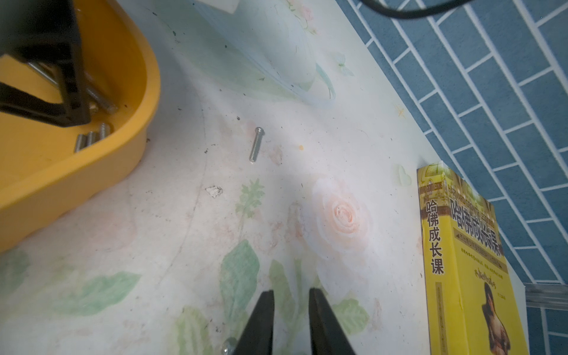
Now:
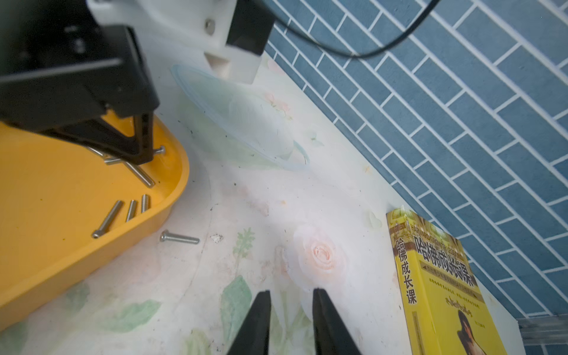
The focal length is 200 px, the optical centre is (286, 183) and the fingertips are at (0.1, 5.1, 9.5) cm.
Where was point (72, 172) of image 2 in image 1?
out of view
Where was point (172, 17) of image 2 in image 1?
out of view
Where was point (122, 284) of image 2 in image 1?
[80, 251]
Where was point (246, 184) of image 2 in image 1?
[254, 119]
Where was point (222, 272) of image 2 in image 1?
[221, 236]
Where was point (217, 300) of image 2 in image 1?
[215, 271]
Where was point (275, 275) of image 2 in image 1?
[288, 240]
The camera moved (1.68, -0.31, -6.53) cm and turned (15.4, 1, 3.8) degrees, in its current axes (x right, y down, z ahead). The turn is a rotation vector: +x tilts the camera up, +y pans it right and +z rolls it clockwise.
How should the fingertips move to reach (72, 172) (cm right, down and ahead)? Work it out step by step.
Match in image 1: out of view, so can't triangulate
Depth ≈ 18.6 cm
Right of the camera ≈ -20.1 cm
Down from the camera ≈ -1.0 cm
From the fingertips = (right, down, depth) - fingertips = (-20.1, -1.0, 18.6) - (0.1, 5.1, 9.5) = (-20.2, -6.1, 9.1) cm
Is that point where the fingertips would close? no
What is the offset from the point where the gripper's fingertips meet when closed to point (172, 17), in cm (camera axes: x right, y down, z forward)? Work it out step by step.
Match in image 1: out of view, so can't triangulate
Depth ≈ 8.3 cm
Right of the camera ≈ -4.8 cm
Down from the camera ≈ -6.5 cm
From the fingertips = (right, down, depth) - fingertips = (-4.8, -6.5, 8.3) - (0.1, 5.1, 9.5) = (-4.9, -11.6, -1.2) cm
Is that point where the fingertips would close? no
